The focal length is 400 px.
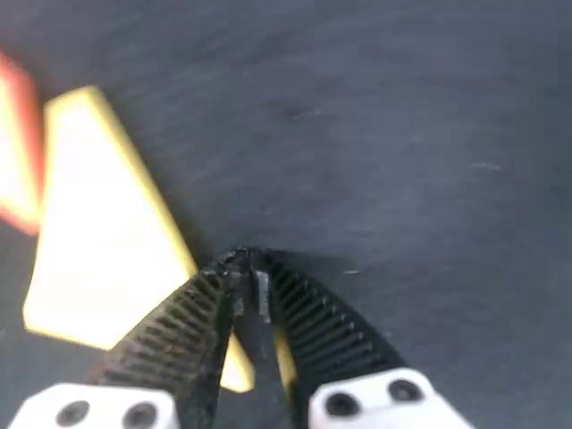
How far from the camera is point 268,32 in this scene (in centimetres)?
9.4

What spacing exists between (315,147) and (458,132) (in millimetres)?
38

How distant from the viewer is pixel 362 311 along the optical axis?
13.4cm

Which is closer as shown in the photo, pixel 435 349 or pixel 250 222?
pixel 250 222

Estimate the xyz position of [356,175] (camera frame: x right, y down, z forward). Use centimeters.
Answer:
(2.1, -0.9, 11.2)

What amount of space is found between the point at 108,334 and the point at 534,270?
0.448ft

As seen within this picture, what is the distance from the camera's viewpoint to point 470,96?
104mm

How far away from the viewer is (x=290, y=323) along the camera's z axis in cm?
9.8

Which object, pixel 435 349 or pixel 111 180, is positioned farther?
pixel 435 349

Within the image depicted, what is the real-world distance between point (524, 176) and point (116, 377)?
0.379 ft

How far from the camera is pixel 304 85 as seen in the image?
100 millimetres

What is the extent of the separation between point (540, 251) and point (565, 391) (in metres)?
0.074

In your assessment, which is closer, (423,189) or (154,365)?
(154,365)

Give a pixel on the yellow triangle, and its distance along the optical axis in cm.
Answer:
(99,224), 11.0 cm

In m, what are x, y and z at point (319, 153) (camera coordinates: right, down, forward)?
(0.010, -0.015, 0.108)

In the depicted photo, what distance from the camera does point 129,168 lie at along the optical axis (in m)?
0.104

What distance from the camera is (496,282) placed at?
0.133m

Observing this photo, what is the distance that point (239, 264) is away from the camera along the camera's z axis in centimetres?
11.7
